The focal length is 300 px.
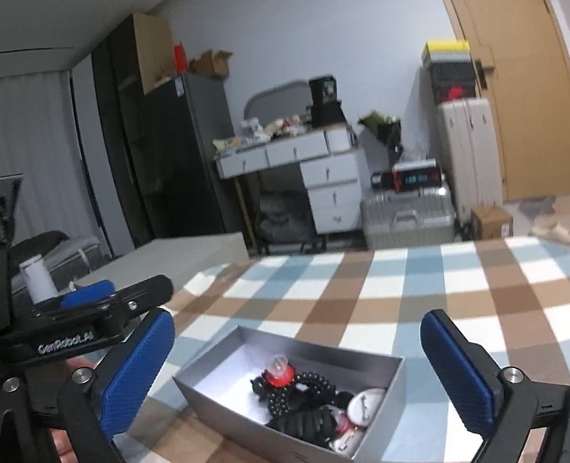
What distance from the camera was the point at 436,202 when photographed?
1.29 m

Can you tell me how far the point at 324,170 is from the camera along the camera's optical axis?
1.73m

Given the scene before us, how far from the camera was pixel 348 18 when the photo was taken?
5.600 ft

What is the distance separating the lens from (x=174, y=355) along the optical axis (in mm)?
382

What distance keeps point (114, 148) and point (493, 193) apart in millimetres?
3099

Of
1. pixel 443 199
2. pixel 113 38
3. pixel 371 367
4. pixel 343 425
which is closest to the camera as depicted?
pixel 343 425

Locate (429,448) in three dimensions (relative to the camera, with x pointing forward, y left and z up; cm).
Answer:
(16.4, -10.9, -17.0)

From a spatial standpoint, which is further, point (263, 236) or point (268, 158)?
point (263, 236)

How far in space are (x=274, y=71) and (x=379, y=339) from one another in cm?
223.9

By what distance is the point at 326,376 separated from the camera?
255 mm

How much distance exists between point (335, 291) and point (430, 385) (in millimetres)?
244

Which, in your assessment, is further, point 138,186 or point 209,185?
point 138,186

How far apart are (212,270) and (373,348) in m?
0.43

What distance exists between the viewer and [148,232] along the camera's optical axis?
2659mm

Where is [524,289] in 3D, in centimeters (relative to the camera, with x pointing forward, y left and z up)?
(29.3, -31.6, -8.0)

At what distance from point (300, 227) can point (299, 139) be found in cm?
61.1

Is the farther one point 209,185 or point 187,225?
point 187,225

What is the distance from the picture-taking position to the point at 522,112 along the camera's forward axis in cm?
144.1

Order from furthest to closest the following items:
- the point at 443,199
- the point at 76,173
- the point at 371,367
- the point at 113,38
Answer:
the point at 76,173 → the point at 113,38 → the point at 443,199 → the point at 371,367

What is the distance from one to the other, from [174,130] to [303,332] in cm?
207.5

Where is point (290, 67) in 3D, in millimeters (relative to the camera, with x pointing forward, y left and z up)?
(2018, -27, 1250)

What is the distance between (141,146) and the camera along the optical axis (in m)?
2.32

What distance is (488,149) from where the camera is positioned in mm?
1255
